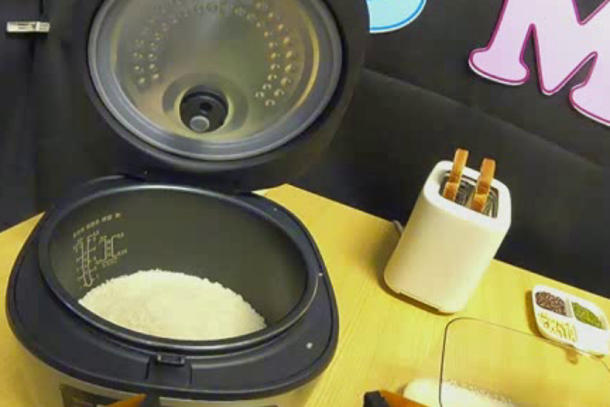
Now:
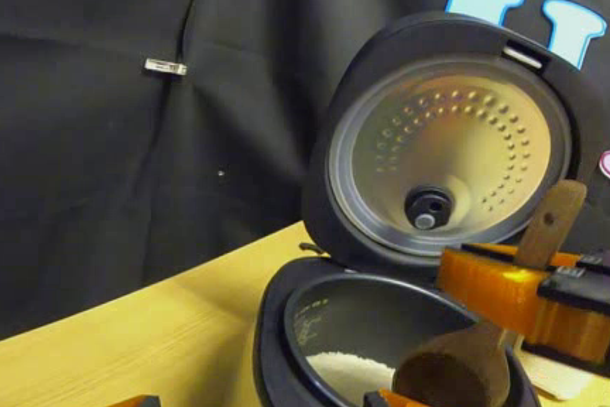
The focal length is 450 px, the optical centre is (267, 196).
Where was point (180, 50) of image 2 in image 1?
[41, 9]
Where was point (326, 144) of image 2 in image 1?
[89, 64]
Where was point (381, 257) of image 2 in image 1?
[175, 167]
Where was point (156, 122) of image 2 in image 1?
[26, 80]
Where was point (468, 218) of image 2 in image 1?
[245, 114]
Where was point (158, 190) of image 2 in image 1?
[41, 148]
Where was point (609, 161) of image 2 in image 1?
[478, 59]
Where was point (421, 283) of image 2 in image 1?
[214, 190]
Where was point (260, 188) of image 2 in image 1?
hidden
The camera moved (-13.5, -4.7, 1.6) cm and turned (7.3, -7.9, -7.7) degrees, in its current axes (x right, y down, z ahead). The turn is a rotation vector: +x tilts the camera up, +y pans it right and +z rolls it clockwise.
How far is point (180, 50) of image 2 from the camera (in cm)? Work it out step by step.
In image 1: (41, 9)
Lens distortion: too large to triangulate
Depth ≈ 96.9 cm
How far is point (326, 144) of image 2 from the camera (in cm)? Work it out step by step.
In image 1: (89, 64)
Lens distortion: too large to triangulate
Depth ≈ 35.4 cm
